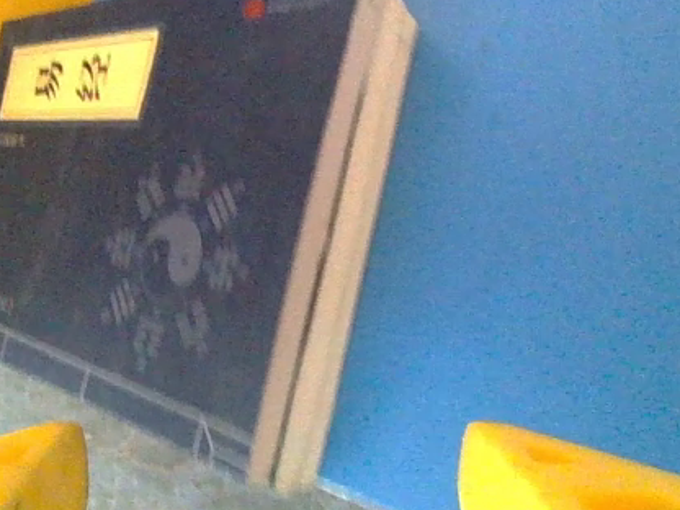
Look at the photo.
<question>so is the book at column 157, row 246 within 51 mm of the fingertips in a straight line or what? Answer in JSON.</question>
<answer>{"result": false}</answer>
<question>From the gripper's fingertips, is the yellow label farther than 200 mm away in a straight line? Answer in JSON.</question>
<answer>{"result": false}</answer>
